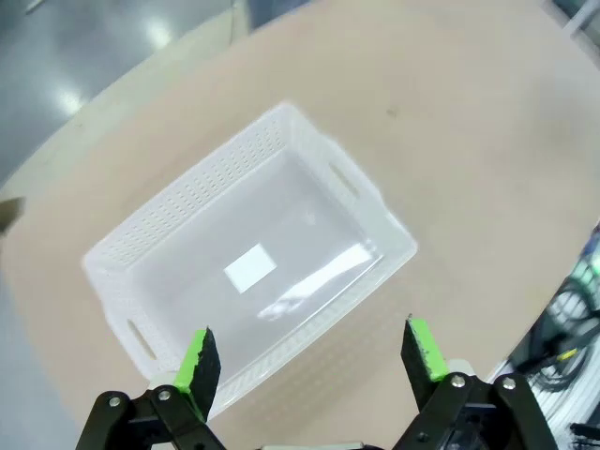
The actual distance between the spot at (501,352) and the spot at (542,430) is close to thirty-nine centimetres.
The spot at (285,84) and the spot at (327,416) sit about forty-three centimetres from each other.
In this photo, of the spot at (542,430) and the spot at (327,416), the one closer to the camera is the spot at (542,430).
The estimated depth of the spot at (501,352) from the camera is thirty-seven centimetres.
The distance from the camera to the spot at (285,84) is forty-four centimetres.
Of the spot at (25,179) and the spot at (248,337), the more distant from the viewpoint is the spot at (25,179).
The spot at (543,46) is at a depth of forty-seven centimetres.
